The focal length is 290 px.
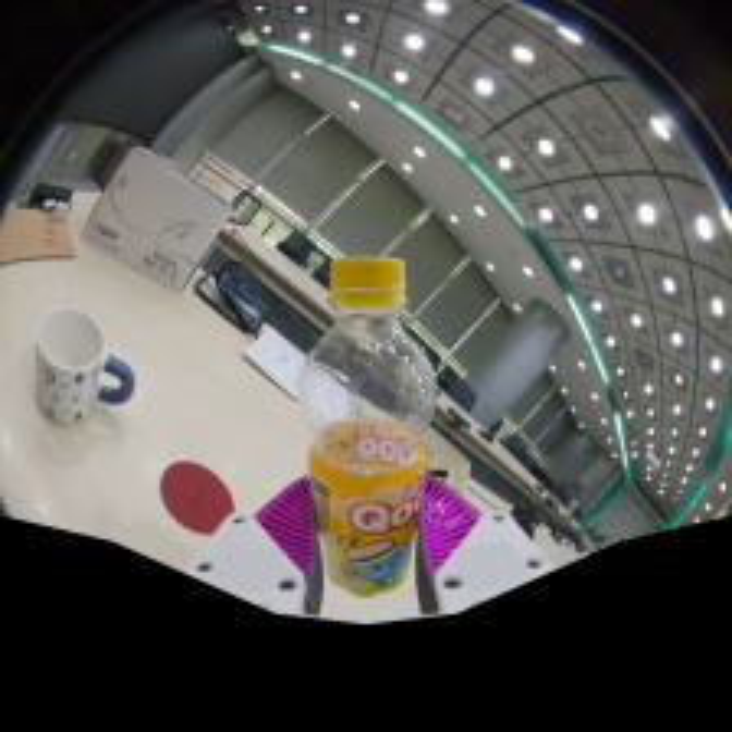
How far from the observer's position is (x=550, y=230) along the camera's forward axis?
255.3 cm

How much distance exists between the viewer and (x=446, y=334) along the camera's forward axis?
6.217m

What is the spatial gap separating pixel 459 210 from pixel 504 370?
109.57 inches

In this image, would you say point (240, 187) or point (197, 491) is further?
point (240, 187)

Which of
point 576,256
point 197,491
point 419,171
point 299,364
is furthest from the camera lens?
point 419,171

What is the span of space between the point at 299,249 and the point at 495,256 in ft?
11.266

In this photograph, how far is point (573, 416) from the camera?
302.75 inches

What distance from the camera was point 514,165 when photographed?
2047mm

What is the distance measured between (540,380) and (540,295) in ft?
11.815

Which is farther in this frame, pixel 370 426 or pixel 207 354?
pixel 207 354

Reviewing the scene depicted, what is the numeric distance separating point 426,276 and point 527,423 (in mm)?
5289

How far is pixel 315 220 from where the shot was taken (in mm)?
4555

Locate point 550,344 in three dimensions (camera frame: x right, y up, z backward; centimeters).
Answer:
(318.0, 35.2, -418.4)

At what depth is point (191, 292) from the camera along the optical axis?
1.915 ft

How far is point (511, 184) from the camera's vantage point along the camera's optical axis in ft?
7.988

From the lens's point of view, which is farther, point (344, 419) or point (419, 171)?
point (419, 171)

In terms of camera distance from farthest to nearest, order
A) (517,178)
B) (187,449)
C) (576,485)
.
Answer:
(576,485)
(517,178)
(187,449)

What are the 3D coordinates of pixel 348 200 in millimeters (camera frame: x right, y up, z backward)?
(-329, 2941, -4515)

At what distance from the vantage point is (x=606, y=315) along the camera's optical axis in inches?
107.89

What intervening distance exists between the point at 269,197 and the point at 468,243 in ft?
12.561

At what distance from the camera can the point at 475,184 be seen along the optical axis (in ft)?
9.781

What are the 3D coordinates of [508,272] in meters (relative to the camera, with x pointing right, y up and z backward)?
(2.623, 1.709, -4.633)

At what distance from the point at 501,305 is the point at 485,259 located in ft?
5.226
